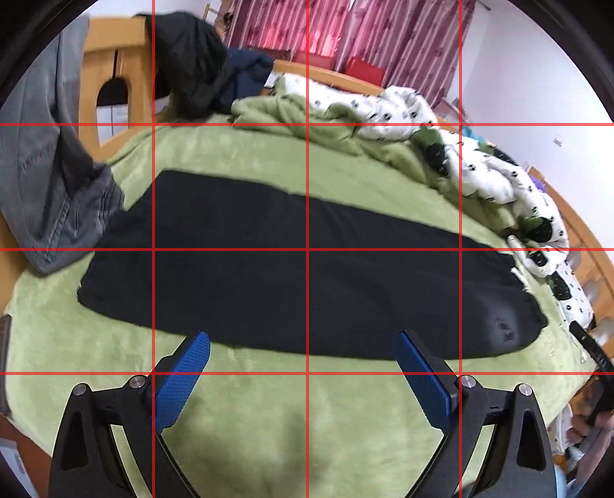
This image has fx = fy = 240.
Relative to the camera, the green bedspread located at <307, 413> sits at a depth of 197 mm.
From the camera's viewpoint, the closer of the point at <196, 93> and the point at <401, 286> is the point at <401, 286>.
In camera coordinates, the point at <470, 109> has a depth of 1552 mm.
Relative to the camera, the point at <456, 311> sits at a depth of 314 mm.
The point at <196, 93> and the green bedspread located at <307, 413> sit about 835 mm from each other.
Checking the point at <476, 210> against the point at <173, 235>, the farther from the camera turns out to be the point at <476, 210>.
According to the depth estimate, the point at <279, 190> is 430 mm from the camera.
